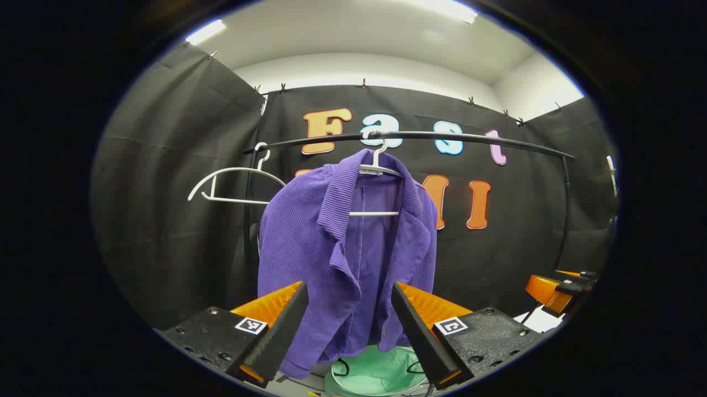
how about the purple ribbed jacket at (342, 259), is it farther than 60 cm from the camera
No

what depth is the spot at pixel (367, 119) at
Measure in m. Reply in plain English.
The spot at pixel (367, 119) sits 0.877 m from the camera.

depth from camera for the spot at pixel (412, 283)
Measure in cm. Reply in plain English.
The estimated depth of the spot at pixel (412, 283) from the camera is 33.2 cm.

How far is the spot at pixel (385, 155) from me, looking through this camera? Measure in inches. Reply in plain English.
The spot at pixel (385, 155) lies at roughly 13.6 in from the camera.

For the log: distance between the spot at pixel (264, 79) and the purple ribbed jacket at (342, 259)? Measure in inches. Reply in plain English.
The estimated distance from the purple ribbed jacket at (342, 259) to the spot at pixel (264, 79) is 60.4 in.

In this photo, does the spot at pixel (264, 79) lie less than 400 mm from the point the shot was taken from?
No

